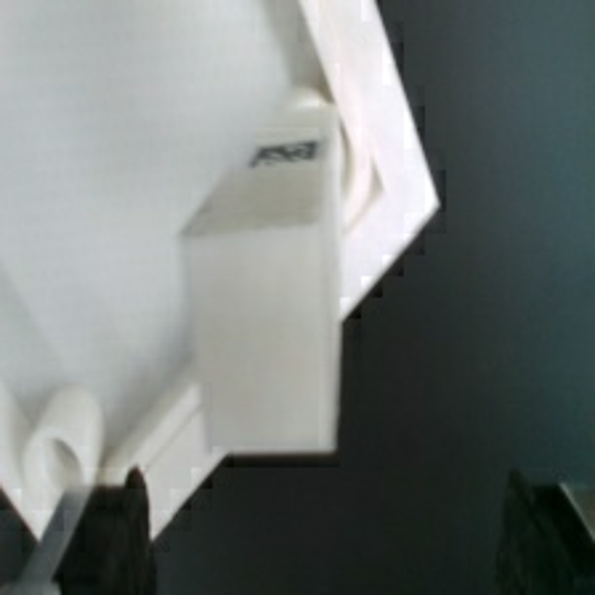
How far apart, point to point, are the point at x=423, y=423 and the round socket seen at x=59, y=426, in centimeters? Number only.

22.1

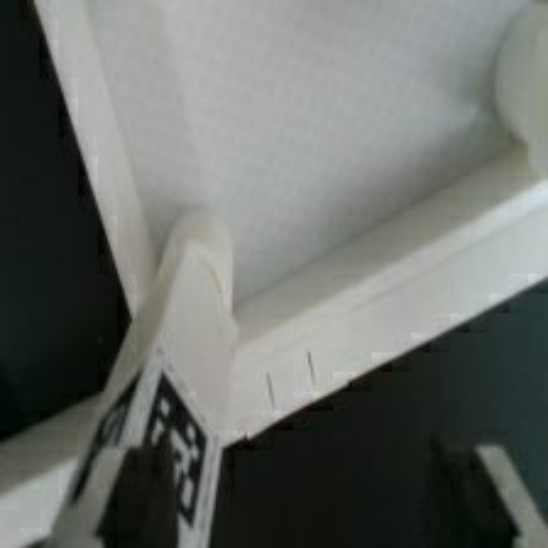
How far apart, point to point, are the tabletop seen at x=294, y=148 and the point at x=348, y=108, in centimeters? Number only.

2.7

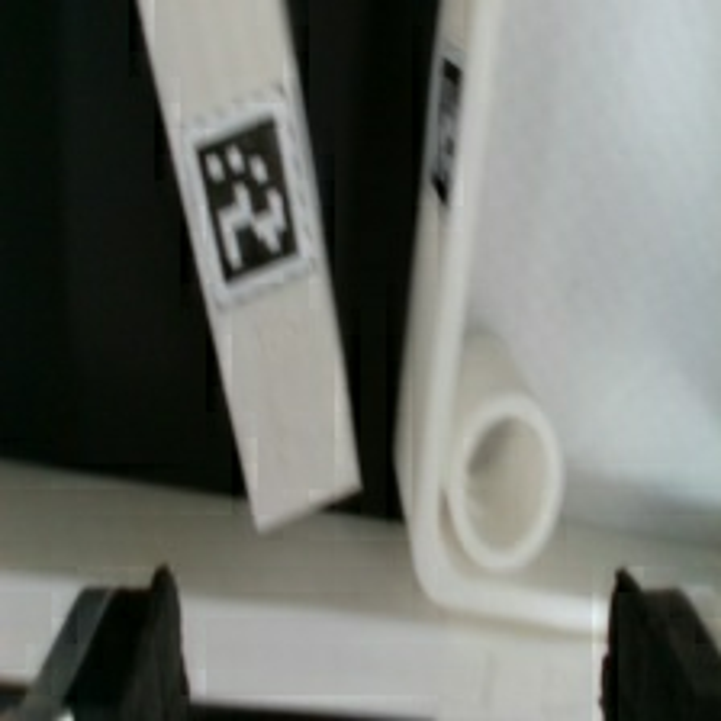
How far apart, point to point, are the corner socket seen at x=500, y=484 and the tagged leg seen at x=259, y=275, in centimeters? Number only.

8.8

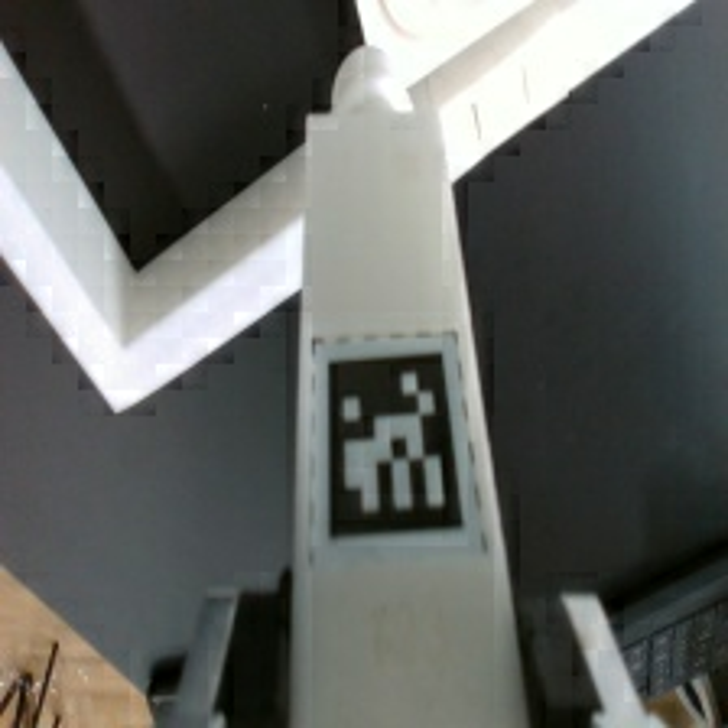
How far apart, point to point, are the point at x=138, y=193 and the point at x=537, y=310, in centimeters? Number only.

21.7

